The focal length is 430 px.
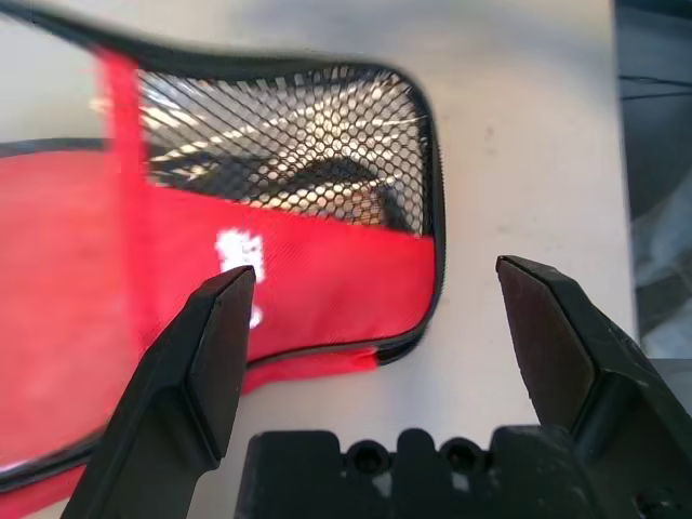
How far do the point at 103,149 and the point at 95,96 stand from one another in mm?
49

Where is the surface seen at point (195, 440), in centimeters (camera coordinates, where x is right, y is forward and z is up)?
(-2.9, 8.3, -3.5)

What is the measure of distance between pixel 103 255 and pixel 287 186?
100mm

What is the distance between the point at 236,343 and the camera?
4.30 inches

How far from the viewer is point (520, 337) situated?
0.355 ft

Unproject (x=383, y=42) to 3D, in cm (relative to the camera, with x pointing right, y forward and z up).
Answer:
(2.9, 33.2, 16.9)

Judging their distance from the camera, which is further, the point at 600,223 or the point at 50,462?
the point at 600,223

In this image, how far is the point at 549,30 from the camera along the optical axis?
36.1 centimetres

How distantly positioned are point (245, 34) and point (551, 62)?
23.9 cm

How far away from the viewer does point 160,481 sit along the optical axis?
0.240 feet

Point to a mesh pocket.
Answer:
(282, 130)

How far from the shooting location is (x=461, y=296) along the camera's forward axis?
0.220 metres

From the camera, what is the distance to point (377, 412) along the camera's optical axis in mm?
186

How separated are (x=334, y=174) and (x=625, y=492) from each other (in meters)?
0.205

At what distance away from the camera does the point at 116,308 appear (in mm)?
197

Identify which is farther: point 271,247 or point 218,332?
point 271,247

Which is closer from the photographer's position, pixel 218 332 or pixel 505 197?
pixel 218 332

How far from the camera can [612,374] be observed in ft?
0.237
